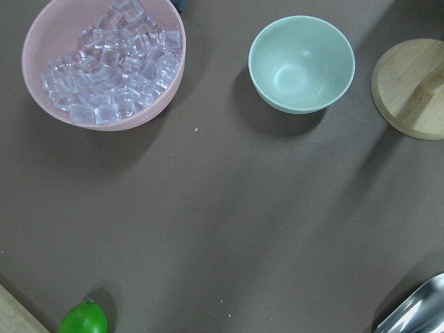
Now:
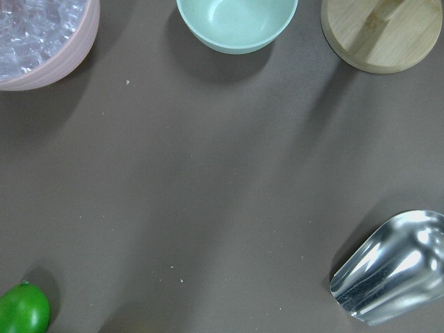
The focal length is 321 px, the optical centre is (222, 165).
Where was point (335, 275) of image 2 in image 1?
[378, 326]
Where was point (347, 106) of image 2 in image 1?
[393, 166]
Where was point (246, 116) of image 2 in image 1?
[299, 168]
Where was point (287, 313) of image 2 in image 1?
out of view
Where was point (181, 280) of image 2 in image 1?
[229, 315]
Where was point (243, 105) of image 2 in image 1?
[296, 158]
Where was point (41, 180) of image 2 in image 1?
[113, 209]
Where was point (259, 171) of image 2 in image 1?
[308, 219]
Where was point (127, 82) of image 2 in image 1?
[196, 129]
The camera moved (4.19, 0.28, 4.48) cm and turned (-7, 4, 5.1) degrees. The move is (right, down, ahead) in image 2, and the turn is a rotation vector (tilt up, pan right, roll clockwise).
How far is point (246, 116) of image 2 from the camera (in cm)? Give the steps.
Same point in image 1: (299, 168)
Lens distortion: small
Without the rotation = (299, 168) rotated by (7, -4, -5.1) degrees = (274, 123)
Disparity in x = 274 - 246 = 28 px
Pixels from centre = 274 - 222 = 52 px
Depth = (focal length × move right - pixels from centre × move ahead) / disparity = (321 × 4.19 - 52 × 4.48) / 28 = (1344.99 - 232.96) / 28 = 1112.03 / 28 = 39.7 cm
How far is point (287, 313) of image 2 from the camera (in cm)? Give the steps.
Same point in image 1: out of view, so can't triangulate
Depth ≈ 36.8 cm
